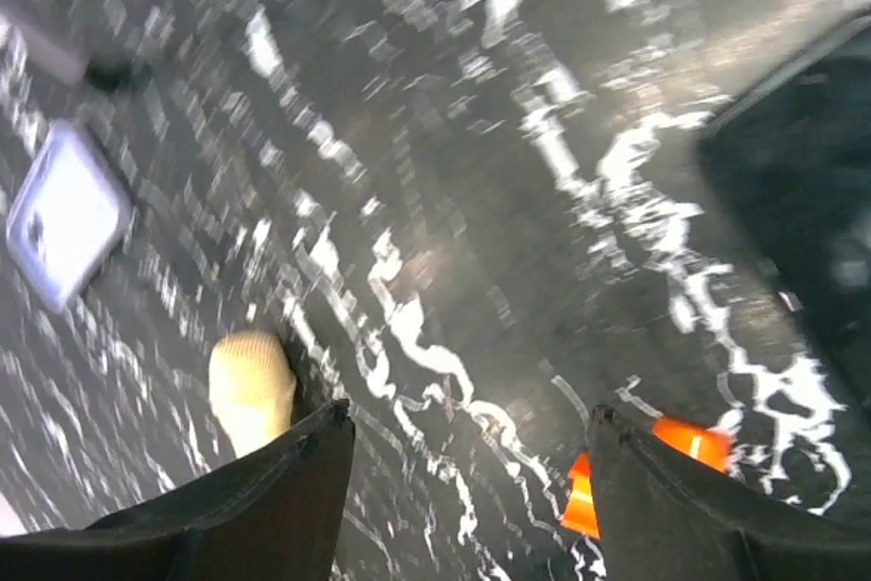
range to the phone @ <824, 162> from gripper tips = 14.7 cm
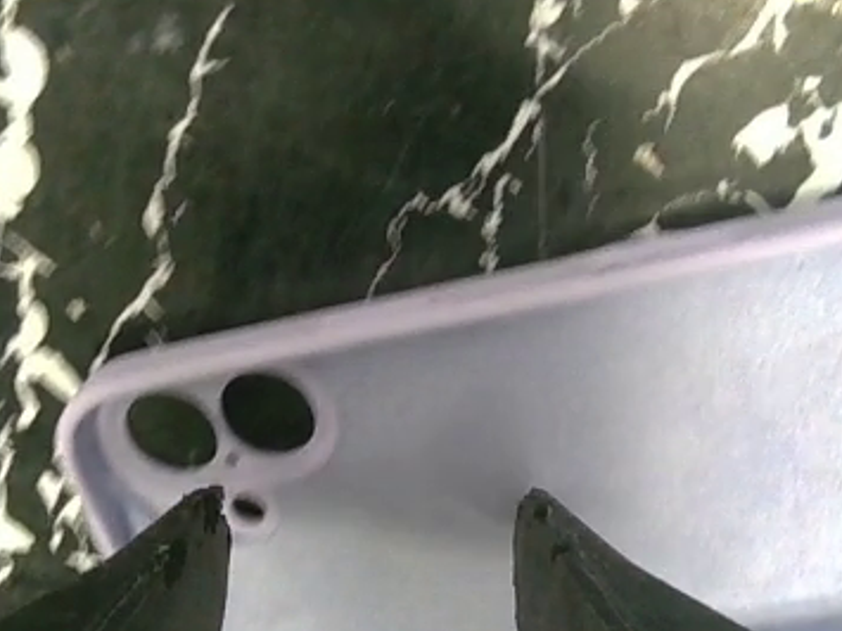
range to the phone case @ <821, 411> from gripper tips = 7.2 cm
